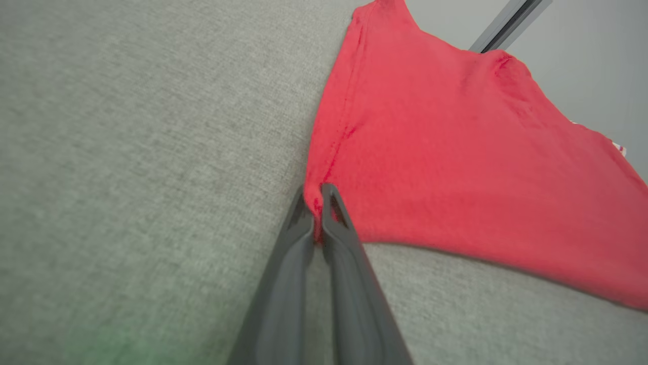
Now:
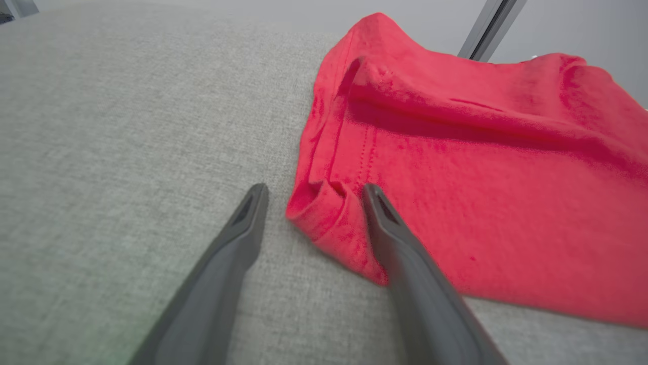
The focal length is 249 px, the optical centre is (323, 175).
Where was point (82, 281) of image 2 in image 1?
[229, 62]
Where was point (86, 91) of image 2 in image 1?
out of view
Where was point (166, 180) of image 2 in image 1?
[269, 38]
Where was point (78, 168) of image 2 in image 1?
[213, 15]
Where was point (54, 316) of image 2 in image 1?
[215, 70]
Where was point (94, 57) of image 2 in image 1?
out of view
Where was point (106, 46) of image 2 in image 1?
out of view
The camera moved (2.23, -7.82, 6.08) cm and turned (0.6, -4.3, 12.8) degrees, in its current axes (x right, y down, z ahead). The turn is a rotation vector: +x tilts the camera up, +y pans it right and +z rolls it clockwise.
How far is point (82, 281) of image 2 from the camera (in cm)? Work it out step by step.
Match in image 1: (229, 62)
Lens distortion: too large to triangulate
Depth: about 7.2 cm
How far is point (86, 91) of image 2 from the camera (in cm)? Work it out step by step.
Match in image 1: out of view, so can't triangulate
Depth: about 12.7 cm
